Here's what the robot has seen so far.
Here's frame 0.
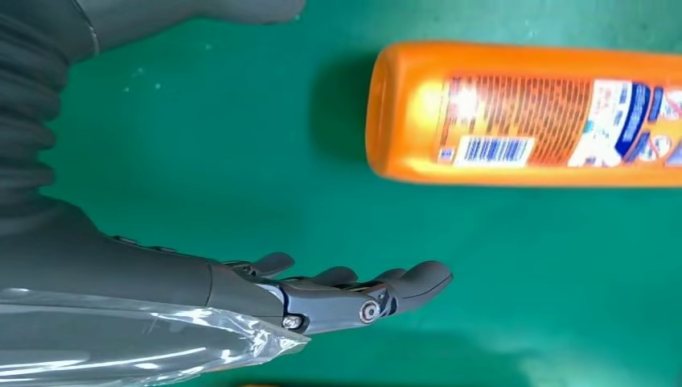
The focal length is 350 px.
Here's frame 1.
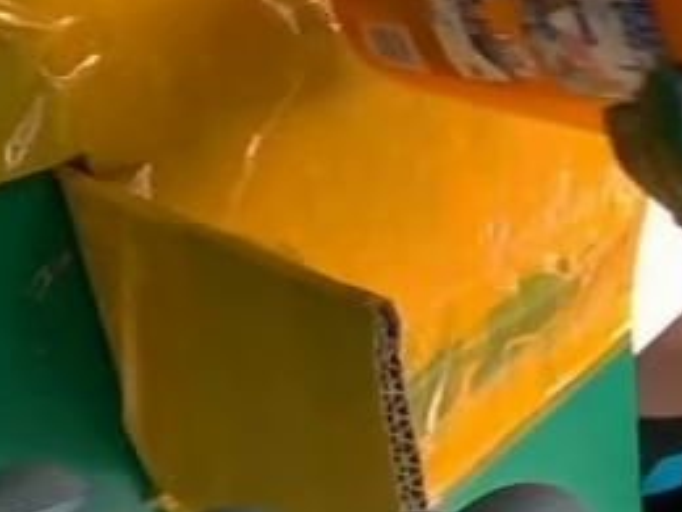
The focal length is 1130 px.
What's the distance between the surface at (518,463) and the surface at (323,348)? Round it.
roughly 37 cm
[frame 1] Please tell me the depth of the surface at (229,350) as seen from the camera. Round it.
Around 30 cm.
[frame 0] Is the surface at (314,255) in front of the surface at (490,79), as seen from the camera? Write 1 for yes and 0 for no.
0
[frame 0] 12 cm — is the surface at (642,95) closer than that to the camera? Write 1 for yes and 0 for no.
0
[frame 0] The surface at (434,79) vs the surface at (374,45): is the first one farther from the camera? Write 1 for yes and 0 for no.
0
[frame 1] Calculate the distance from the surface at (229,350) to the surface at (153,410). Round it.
5 cm or so.
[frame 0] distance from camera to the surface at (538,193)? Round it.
Close to 27 cm.
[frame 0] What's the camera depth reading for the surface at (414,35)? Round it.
22 cm or so.
